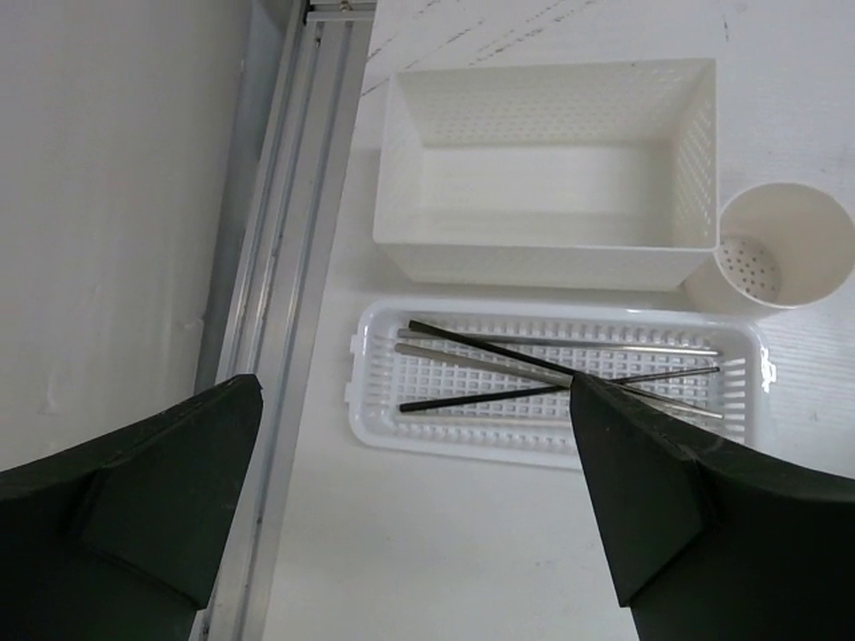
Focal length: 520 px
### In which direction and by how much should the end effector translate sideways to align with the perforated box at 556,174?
About 104 millimeters right.

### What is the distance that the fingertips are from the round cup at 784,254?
It measures 328 millimeters.

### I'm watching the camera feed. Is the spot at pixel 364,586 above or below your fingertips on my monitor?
The spot at pixel 364,586 appears below the fingertips in the photo.

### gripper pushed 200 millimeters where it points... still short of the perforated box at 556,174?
Yes

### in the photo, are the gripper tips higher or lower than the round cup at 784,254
In the photo, the gripper tips appear lower than the round cup at 784,254.

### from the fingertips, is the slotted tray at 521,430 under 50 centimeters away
Yes

